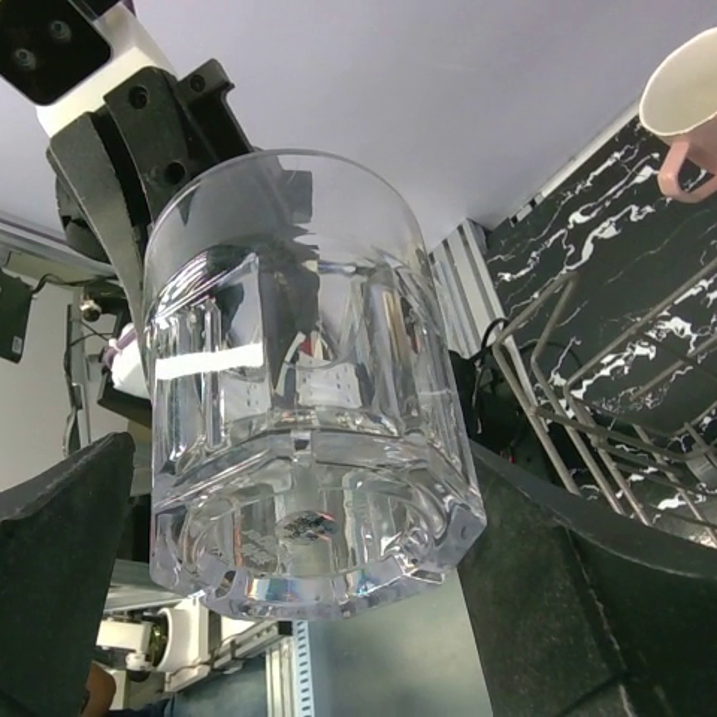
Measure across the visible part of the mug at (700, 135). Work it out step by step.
Actual size ≈ 12.3 cm
Opposite edges: (700, 35), (700, 200)
Apparent size = 200 - 35 = 165 px
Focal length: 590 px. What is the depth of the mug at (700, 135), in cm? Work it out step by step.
Depth = focal length × actual size / apparent size = 590 × 12.3 / 165 = 44.0 cm
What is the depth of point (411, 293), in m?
0.127
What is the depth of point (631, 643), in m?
0.064
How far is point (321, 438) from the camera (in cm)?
9.5
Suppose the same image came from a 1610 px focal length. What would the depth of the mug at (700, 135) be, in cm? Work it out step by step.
Depth = focal length × actual size / apparent size = 1610 × 12.3 / 165 = 120.0 cm
